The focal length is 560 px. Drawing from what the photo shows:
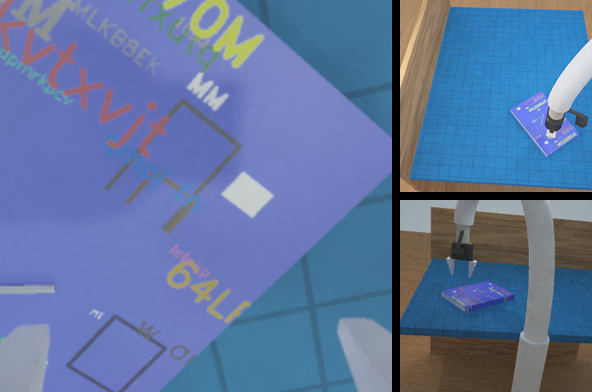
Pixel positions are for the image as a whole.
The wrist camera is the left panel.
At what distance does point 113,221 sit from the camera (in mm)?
185

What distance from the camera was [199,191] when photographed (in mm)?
183

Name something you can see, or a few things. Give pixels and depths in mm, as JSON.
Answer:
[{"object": "book", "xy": [17, 159], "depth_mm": 173}]

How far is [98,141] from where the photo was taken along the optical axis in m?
0.173

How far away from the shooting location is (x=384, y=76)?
0.642ft

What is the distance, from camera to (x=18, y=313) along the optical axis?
19.8cm

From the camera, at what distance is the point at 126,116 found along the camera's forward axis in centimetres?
17.0

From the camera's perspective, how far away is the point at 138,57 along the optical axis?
162 millimetres

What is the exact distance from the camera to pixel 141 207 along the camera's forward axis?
0.184 metres
